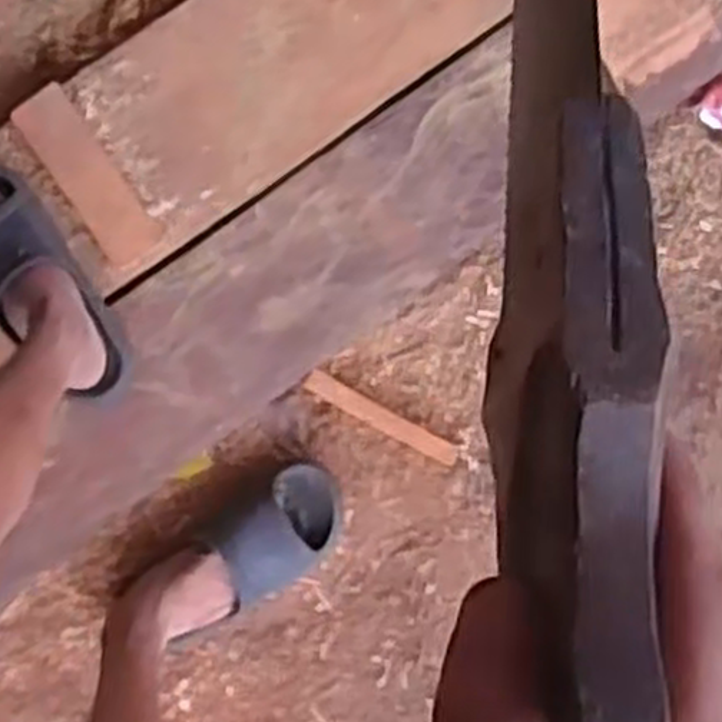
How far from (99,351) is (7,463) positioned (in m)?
0.311

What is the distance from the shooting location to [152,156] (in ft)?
3.923

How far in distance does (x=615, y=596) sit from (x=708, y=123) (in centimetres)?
115.3

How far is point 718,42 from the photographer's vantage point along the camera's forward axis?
1167mm

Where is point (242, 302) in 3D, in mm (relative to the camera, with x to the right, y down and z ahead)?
(-127, -65, 1192)

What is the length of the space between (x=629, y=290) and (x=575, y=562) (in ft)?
0.187

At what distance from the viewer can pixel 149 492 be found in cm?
124.8

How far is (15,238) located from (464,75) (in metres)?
0.509

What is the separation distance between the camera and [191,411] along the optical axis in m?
1.233

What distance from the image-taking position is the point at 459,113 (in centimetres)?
118.6

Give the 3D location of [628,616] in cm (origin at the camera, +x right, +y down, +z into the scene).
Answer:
(5.2, 4.9, 22.6)

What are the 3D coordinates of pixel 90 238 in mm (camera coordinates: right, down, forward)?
(-292, -135, 1195)

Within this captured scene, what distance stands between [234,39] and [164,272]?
26.7cm

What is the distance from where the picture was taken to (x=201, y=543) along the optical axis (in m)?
1.275

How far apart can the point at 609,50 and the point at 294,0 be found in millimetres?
351

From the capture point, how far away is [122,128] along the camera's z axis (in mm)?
1188

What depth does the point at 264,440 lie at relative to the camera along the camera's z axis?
126.5 cm

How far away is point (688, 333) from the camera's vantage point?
1329mm
